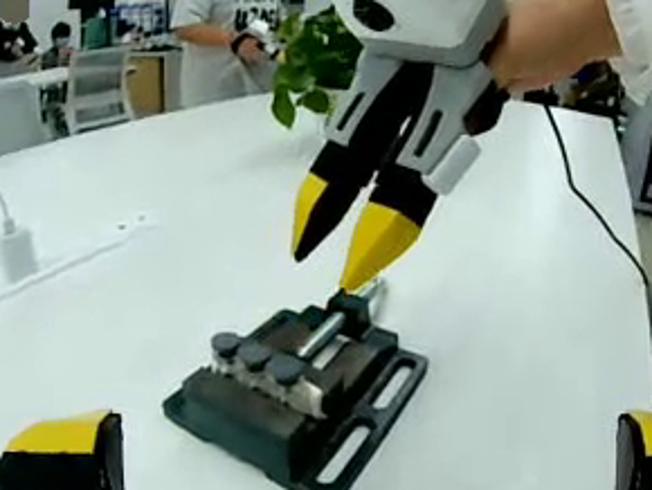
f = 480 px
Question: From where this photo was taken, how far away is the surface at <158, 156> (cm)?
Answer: 88.3

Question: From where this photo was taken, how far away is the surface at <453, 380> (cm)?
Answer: 33.7

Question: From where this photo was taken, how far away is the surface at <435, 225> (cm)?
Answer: 60.5

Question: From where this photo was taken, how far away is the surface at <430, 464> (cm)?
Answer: 26.6

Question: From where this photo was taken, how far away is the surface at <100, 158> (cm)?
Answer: 86.4

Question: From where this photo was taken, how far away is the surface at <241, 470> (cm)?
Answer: 26.0

